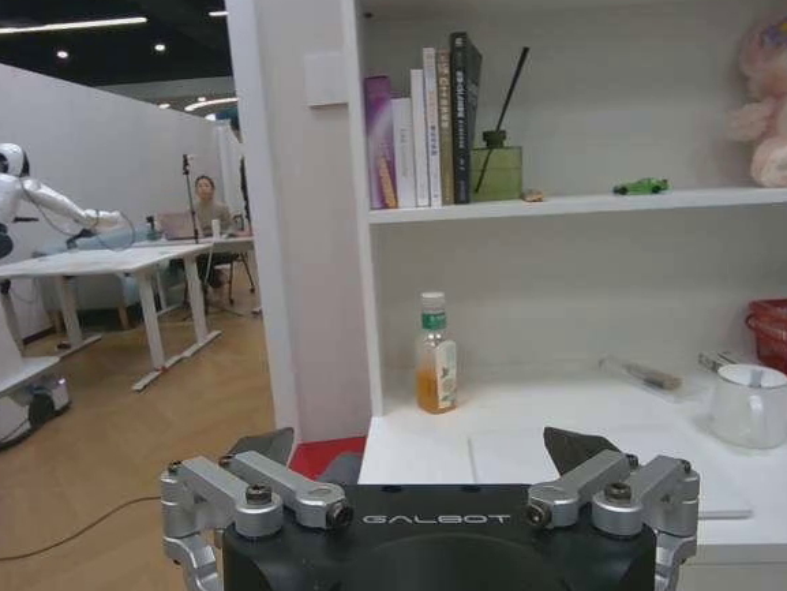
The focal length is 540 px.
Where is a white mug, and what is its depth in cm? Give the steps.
Position in the image: (749, 406)
Endpoints: (748, 446), (752, 364)
Size in the image = sqrt((752 - 748)^2 + (446 - 364)^2) = 82 px
Actual size: about 11.6 cm
Distance from the camera = focal length * actual size / size in the image = 540 * 11.6 / 82 = 76.4 cm
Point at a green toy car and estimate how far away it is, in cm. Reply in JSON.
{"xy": [649, 184], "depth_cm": 86.0}
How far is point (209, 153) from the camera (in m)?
5.525
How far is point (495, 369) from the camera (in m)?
1.101
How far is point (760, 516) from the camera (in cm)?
61.0
